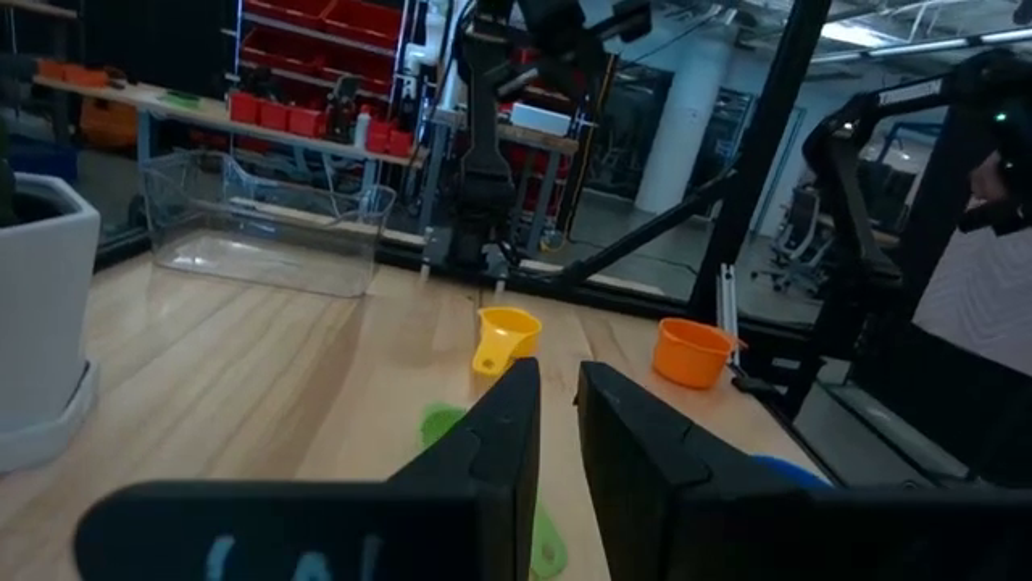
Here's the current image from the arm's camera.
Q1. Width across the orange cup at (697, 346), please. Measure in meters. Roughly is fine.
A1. 0.08

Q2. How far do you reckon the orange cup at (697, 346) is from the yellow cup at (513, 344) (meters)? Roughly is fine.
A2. 0.22

